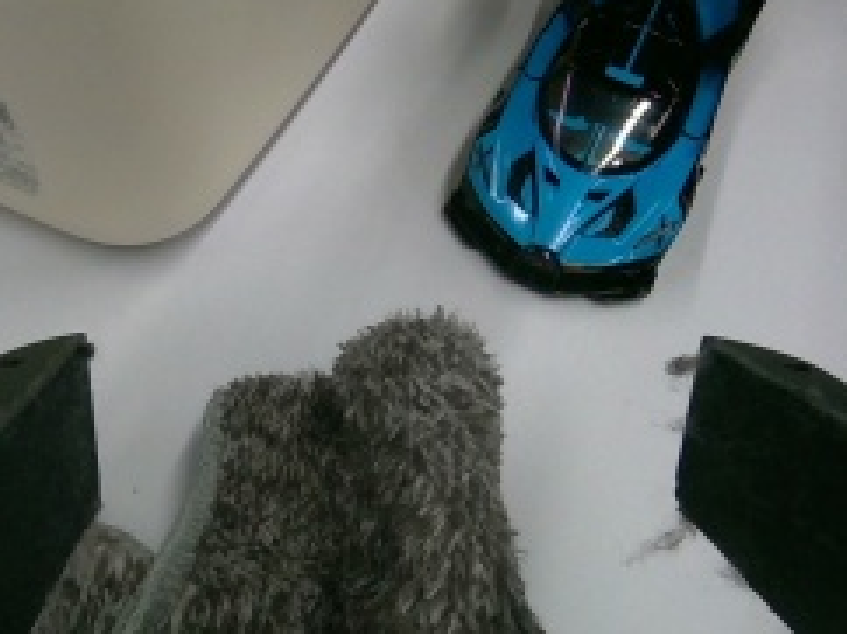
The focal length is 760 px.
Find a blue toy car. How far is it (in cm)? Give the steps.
Position in the image: (572, 197)
Edges: (516, 72), (704, 149)
Span in pixels = sqrt((704 - 516)^2 + (149 - 72)^2) = 203 px
Actual span: about 6.4 cm
Depth = focal length * actual span / span in pixels = 760 * 6.4 / 203 = 24.0 cm
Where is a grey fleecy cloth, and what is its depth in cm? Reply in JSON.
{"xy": [323, 621], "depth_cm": 15.0}
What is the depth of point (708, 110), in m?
0.24
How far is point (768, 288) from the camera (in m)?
0.24
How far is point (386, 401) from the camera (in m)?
0.15
